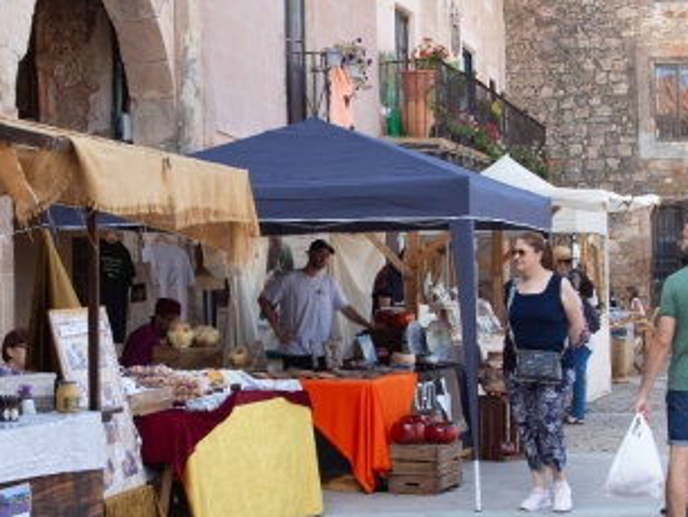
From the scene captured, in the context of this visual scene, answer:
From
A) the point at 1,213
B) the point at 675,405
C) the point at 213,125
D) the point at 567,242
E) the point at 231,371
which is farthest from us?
the point at 567,242

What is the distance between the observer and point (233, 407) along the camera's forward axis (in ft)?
24.9

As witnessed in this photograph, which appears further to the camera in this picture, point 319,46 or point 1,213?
point 319,46

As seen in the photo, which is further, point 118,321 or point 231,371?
point 118,321

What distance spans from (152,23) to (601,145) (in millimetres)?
19780

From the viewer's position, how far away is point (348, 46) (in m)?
17.1

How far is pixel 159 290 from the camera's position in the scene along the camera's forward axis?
13511mm

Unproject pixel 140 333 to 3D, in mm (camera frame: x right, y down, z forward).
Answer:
(-1437, 527, 10042)

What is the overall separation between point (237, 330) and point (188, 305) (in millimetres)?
1719

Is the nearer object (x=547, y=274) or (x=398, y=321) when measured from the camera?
(x=547, y=274)

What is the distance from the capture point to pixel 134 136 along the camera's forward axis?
13.3m

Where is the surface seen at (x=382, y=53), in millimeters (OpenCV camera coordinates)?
(502, -2757, 19449)

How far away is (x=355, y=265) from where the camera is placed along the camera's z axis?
15.5 metres

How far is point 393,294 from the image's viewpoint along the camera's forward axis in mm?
14358

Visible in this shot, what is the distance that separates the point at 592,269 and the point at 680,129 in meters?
11.7

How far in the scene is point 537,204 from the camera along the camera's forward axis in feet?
35.3

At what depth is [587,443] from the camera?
41.6ft

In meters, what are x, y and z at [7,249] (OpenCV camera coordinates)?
(-2.63, -0.07, 11.00)

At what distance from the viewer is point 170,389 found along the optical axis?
7.54m

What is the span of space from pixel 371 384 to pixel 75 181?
3892 millimetres

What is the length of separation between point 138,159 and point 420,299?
9.03 m

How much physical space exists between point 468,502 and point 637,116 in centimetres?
2330

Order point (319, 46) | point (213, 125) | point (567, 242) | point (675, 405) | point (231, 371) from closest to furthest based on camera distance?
point (675, 405) < point (231, 371) < point (213, 125) < point (319, 46) < point (567, 242)
